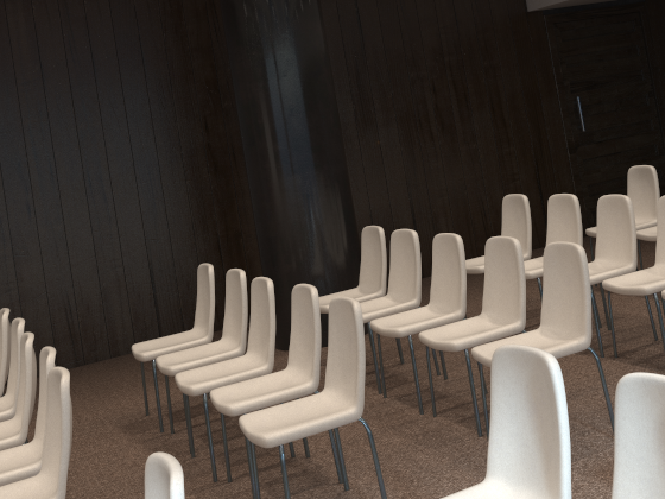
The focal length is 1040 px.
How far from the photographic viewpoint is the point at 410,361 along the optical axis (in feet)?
23.8

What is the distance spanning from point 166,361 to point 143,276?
10.2 feet

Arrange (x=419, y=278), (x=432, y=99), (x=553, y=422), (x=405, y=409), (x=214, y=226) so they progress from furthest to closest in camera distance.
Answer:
1. (x=432, y=99)
2. (x=214, y=226)
3. (x=419, y=278)
4. (x=405, y=409)
5. (x=553, y=422)

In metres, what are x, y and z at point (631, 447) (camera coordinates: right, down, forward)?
(0.80, 0.52, 2.89)

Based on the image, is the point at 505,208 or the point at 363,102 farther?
the point at 363,102

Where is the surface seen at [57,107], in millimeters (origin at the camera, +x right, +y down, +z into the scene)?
(-2345, -1215, 9061)

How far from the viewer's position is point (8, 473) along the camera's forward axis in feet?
15.5

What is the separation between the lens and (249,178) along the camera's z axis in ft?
27.2

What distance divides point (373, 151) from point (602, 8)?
3194 mm

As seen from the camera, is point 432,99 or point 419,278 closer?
point 419,278

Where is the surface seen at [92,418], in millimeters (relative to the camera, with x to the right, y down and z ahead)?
(-1575, 1080, 7418)

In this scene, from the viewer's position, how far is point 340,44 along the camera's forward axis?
9957mm

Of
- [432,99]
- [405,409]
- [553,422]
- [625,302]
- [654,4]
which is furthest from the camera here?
[654,4]

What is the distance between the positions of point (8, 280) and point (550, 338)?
5319 mm

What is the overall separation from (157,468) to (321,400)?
1953 millimetres

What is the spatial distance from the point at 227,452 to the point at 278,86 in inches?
129

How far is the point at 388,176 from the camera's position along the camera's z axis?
10.2 metres

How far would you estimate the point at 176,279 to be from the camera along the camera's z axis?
9548 millimetres

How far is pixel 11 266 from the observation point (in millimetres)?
9030

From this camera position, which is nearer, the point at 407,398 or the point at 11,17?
the point at 407,398

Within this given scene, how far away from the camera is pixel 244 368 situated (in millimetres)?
5879

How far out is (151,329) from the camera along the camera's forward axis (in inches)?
373

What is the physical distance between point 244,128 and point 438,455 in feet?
12.0
